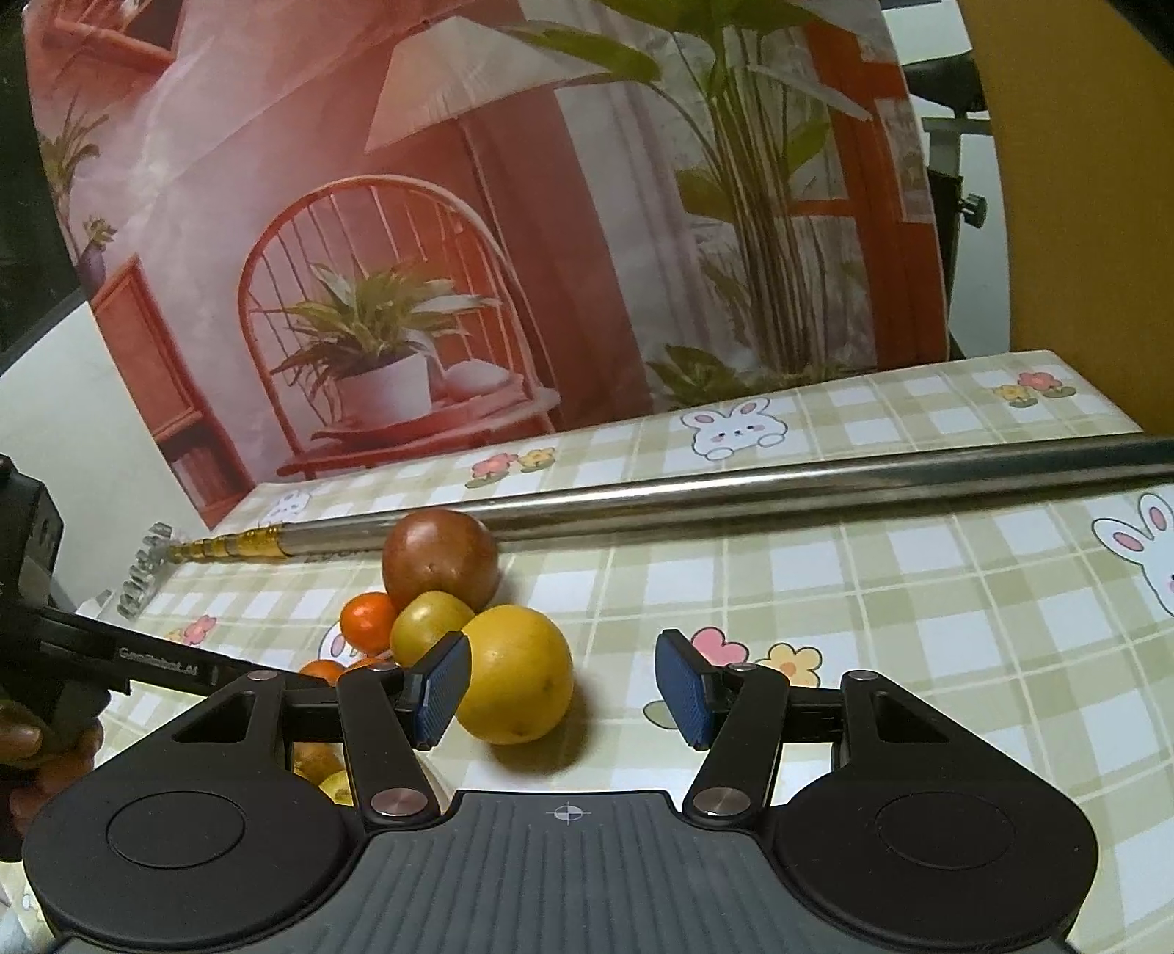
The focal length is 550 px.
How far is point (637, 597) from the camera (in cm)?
27.7
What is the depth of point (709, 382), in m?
0.619
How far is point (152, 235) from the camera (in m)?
0.563
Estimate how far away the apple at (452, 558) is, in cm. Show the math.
Actual size ~ 6.5 cm
Endpoints: (381, 560), (498, 558)
Apparent size = sqrt((498 - 381)**2 + (560 - 558)**2) = 117 px
Distance = focal length * actual size / apparent size = 550 * 6.5 / 117 = 30.6 cm
